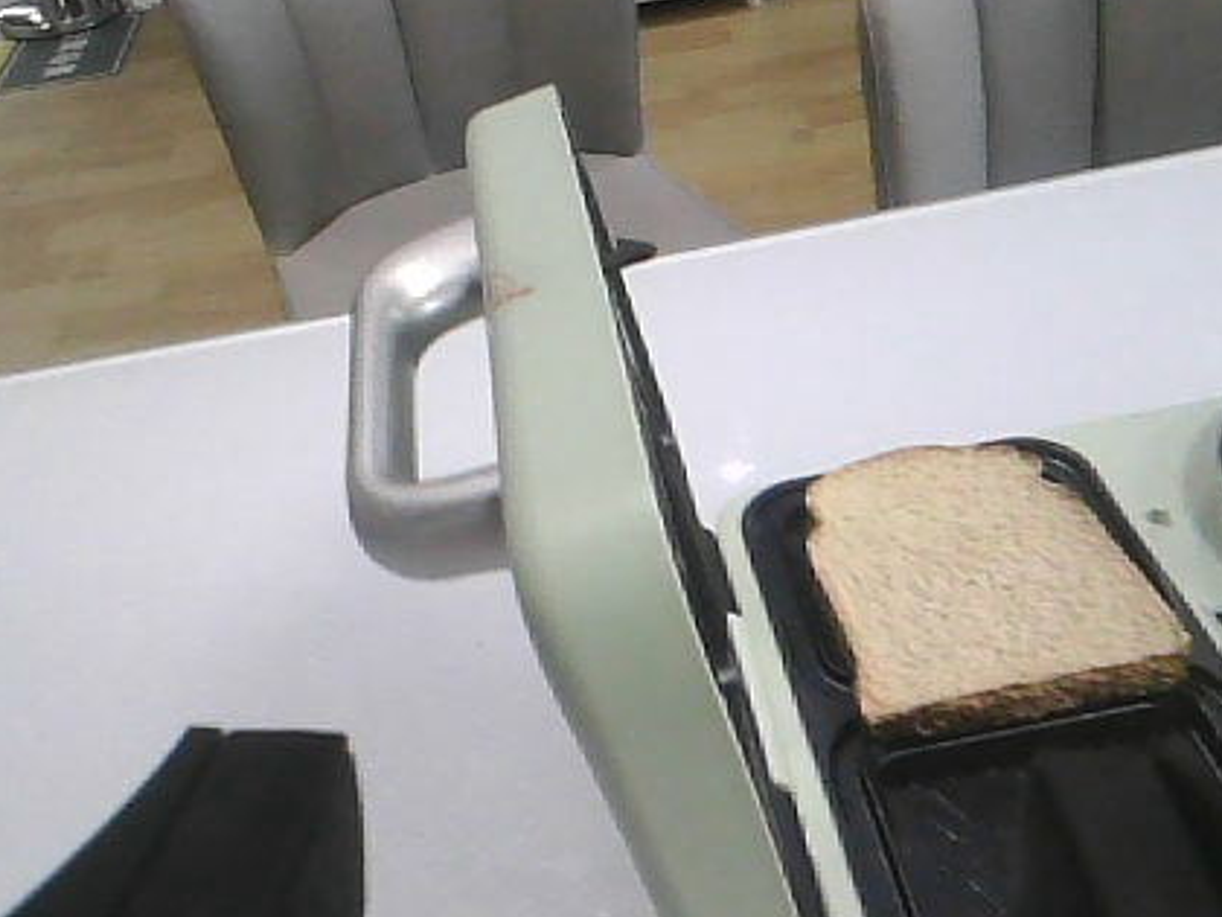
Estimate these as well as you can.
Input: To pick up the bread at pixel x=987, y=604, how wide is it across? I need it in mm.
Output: It's about 100 millimetres across.
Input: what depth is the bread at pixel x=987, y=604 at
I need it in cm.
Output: The depth is 47.6 centimetres.
